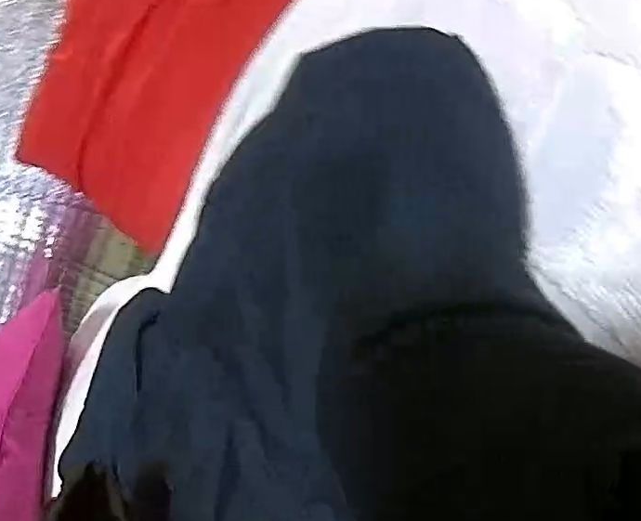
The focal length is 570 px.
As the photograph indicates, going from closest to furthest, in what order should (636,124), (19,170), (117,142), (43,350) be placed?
(636,124), (43,350), (117,142), (19,170)

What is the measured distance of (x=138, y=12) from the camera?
1.860 ft

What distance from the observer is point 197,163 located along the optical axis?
1.740ft

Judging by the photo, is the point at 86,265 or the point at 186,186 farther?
the point at 86,265

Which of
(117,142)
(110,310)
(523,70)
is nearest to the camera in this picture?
(523,70)

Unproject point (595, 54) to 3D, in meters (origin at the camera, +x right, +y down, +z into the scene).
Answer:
(0.063, -0.052, 0.117)

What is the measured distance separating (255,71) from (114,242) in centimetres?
48.8

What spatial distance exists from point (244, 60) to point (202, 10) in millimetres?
83

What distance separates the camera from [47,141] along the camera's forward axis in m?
0.68

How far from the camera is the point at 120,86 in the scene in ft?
1.93

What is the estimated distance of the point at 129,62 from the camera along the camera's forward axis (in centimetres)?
57.8

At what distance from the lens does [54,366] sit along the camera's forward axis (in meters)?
0.45

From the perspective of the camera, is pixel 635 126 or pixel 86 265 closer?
pixel 635 126

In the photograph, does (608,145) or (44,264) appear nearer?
(608,145)

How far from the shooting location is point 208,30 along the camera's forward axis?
20.52 inches

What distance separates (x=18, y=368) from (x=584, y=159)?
0.44 m

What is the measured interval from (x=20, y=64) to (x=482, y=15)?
0.71 m

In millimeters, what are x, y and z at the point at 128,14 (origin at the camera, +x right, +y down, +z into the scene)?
(-202, -286, 574)

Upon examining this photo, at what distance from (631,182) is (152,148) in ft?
1.74

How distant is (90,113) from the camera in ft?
2.06

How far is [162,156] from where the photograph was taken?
1.826ft

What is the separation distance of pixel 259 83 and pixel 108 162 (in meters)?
0.27

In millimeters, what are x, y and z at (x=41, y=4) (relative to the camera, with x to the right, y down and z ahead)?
(-352, -365, 645)
